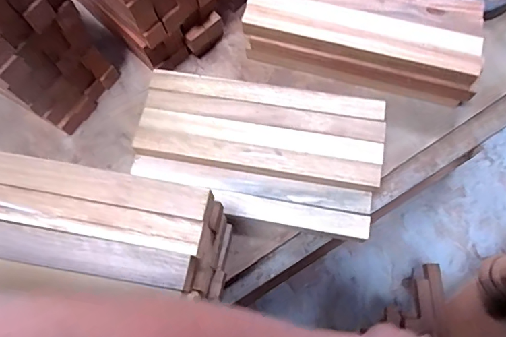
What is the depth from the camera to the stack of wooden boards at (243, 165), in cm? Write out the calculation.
Edges: (134, 135), (381, 171)
Real span across the line of sight ~ 34.8 cm
Span in the image = sqrt((381 - 134)**2 + (171 - 135)**2) = 250 px
Focal length ~ 410 px
Distance = focal length * real span / span in the image = 410 * 34.8 / 250 = 57.1 cm
